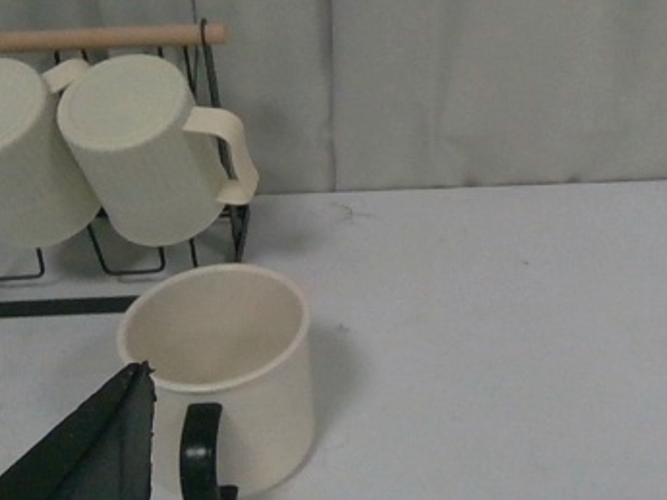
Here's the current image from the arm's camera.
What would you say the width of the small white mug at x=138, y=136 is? 86 millimeters
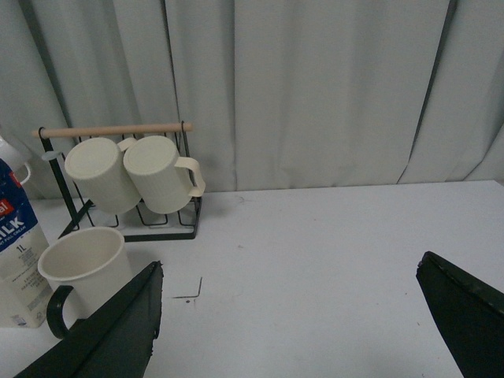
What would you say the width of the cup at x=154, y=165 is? 82 millimeters
